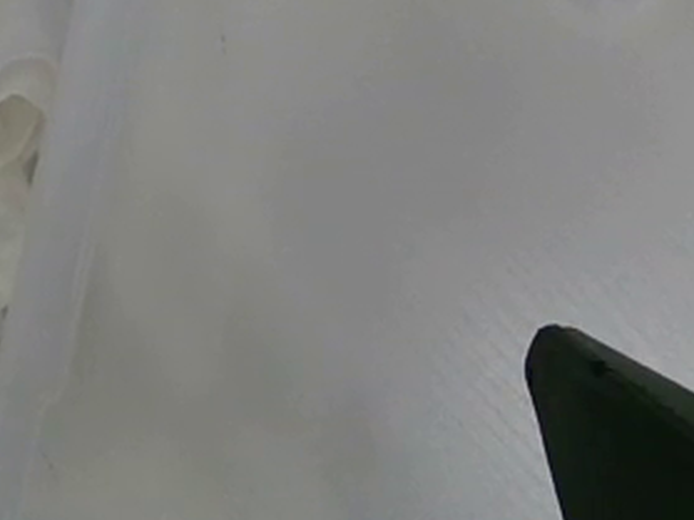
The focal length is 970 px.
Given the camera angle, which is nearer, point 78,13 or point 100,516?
point 78,13

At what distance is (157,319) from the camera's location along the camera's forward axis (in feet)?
1.061

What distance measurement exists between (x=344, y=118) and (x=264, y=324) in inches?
2.96

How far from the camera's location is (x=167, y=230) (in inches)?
12.90

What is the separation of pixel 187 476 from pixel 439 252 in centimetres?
11.0

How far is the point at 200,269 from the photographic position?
325mm

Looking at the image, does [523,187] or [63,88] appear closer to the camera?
[63,88]

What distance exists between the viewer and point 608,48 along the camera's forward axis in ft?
1.086

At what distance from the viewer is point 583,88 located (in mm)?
329

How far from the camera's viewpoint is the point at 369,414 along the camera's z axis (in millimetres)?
316

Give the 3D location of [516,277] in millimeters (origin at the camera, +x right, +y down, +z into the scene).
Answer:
(54, 5, 321)

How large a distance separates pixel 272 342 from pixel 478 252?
74mm

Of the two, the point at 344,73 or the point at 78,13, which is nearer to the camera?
the point at 78,13

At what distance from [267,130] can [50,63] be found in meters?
0.092

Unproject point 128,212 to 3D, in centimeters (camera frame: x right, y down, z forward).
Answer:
(-7.6, -1.6, 32.9)

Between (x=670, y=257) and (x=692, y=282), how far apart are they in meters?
0.010

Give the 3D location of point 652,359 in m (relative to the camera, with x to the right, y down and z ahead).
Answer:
(0.096, 0.031, 0.316)

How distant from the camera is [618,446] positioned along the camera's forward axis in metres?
0.121

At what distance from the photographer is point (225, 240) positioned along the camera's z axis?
32.6cm

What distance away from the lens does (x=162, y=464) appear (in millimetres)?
316

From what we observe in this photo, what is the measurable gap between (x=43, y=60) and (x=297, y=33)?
106 mm
